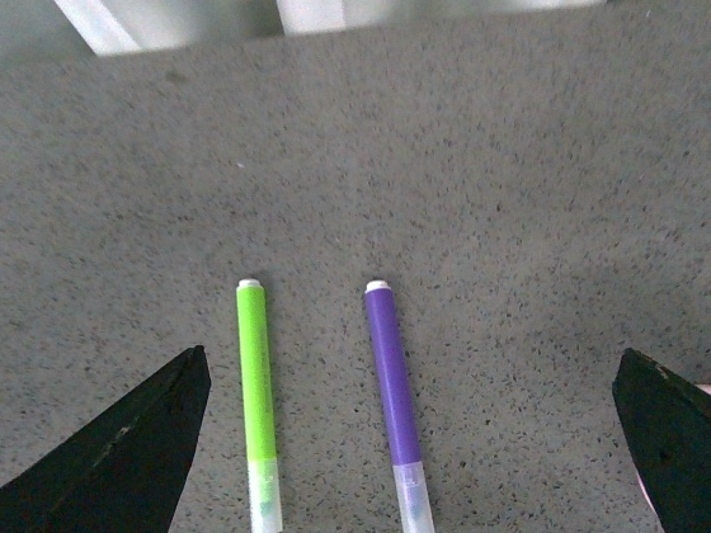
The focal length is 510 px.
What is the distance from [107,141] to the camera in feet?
1.05

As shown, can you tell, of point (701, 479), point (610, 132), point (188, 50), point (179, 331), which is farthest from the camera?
point (188, 50)

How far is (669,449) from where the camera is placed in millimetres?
83

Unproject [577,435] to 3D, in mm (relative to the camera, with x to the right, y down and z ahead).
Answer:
(111, 85, 252)

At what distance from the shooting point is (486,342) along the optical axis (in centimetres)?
26.9

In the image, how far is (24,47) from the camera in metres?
0.34

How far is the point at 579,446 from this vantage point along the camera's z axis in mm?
251

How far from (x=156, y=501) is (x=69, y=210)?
275 mm

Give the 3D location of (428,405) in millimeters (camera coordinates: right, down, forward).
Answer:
(38, 71, 260)

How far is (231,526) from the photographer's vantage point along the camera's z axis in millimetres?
249

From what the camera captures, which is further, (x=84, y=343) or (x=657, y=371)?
(x=84, y=343)

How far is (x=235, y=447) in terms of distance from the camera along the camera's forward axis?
260mm

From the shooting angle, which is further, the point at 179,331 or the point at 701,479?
the point at 179,331

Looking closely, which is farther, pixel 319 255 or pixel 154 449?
pixel 319 255

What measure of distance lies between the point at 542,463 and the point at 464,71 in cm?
23.3

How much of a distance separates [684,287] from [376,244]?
0.555 ft

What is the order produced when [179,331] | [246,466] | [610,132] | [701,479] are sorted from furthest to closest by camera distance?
[610,132]
[179,331]
[246,466]
[701,479]

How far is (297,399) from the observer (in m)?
0.27

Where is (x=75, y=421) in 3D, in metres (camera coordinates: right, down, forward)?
(-0.148, 0.082, 0.268)

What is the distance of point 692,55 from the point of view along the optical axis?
0.31m

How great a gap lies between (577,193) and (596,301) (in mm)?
64

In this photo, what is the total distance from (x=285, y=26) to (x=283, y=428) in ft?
0.84

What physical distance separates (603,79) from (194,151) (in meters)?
0.26
